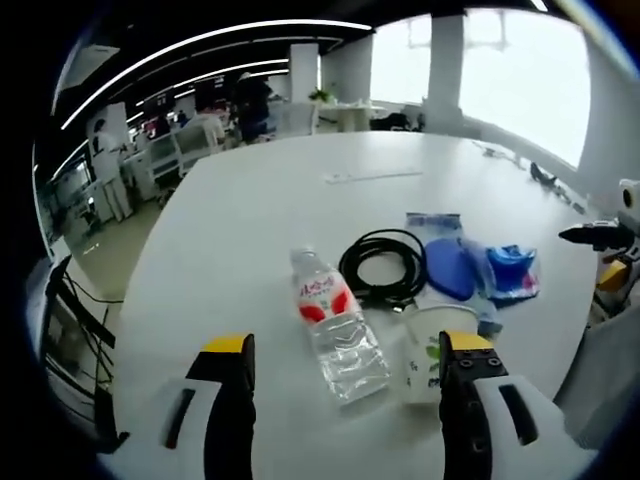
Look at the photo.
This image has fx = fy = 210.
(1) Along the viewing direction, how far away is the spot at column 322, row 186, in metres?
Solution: 0.462
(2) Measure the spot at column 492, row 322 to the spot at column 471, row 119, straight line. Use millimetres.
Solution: 2834
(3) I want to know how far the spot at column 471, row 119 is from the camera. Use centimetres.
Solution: 194.2
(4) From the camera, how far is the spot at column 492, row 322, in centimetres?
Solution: 18.2
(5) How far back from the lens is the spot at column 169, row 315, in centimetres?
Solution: 20.1
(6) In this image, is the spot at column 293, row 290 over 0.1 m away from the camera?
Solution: yes
